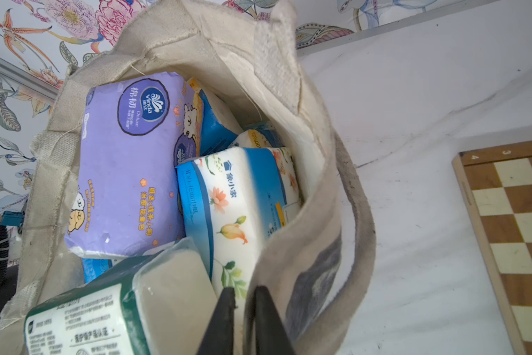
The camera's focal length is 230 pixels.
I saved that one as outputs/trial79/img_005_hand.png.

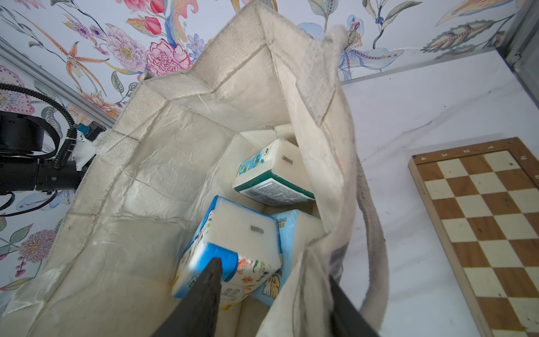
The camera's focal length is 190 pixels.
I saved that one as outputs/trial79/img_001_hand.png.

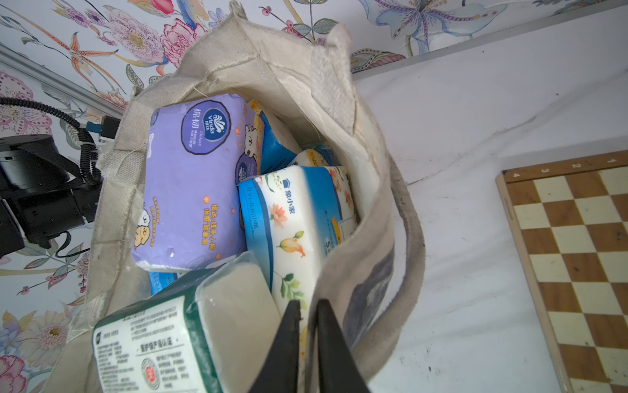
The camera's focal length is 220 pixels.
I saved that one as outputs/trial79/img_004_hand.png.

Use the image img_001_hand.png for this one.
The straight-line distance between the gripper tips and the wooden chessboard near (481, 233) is 29.4 cm.
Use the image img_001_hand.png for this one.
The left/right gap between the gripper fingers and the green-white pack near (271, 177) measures 0.8 cm right.
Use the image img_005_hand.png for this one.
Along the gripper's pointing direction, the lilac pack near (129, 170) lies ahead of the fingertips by 9.1 cm.
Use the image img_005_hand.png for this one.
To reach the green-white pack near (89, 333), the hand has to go left.
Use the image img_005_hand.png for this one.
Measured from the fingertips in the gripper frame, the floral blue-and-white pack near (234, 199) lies 0.7 cm left, 0.5 cm up and 6.2 cm forward.
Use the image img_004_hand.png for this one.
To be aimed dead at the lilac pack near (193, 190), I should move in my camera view up.
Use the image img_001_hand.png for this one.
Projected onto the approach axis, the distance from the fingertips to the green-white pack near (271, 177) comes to 13.9 cm.
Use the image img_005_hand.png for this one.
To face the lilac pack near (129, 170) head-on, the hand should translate 8.5 cm left and 0.9 cm up.
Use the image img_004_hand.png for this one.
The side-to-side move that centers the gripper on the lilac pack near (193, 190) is 8.7 cm left.
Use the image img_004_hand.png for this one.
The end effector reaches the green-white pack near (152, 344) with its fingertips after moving 8.5 cm left, 3.7 cm down and 0.9 cm forward.
